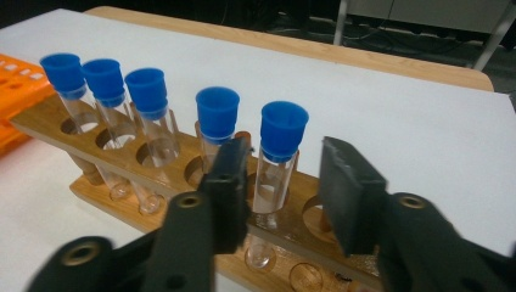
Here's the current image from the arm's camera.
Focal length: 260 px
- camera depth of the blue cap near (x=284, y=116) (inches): 3
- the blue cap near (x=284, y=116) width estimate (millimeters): 15
